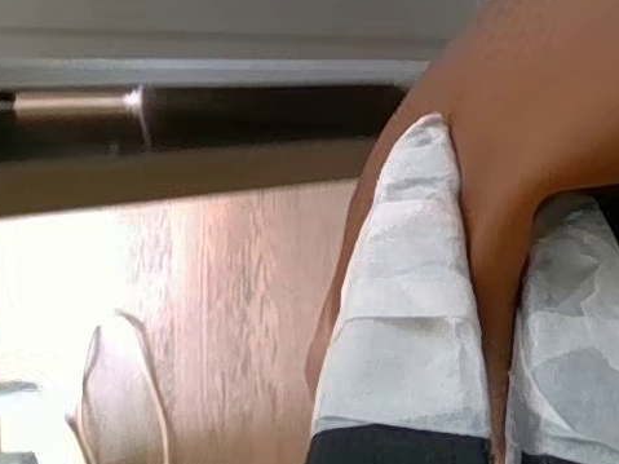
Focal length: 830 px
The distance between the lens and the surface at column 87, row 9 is 55.5cm.
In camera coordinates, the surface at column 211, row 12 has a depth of 60.6cm.
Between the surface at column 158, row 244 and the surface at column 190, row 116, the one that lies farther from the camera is the surface at column 158, row 244.
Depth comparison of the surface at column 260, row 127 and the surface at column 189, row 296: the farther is the surface at column 189, row 296.
